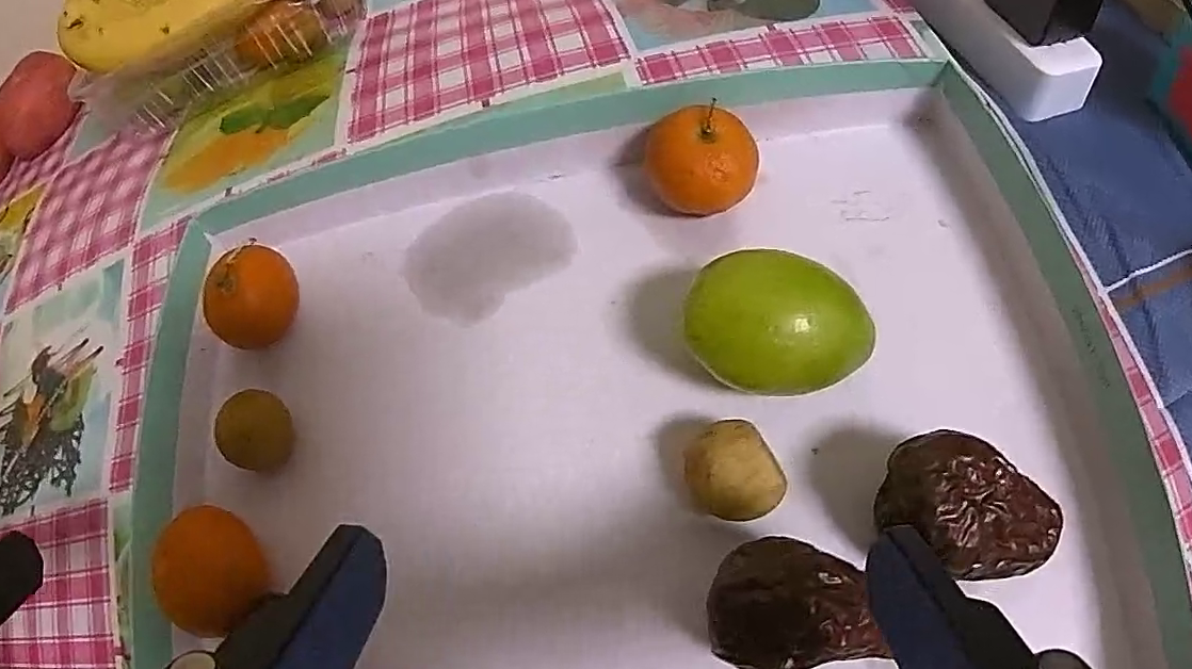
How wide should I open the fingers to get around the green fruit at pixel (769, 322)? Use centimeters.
5.0 cm

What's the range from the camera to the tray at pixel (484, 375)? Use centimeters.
19.5 cm

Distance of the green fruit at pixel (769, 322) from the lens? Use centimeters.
15.6 cm

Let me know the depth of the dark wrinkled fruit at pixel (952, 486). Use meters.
0.135 m

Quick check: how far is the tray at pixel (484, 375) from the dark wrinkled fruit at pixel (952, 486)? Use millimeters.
134 mm

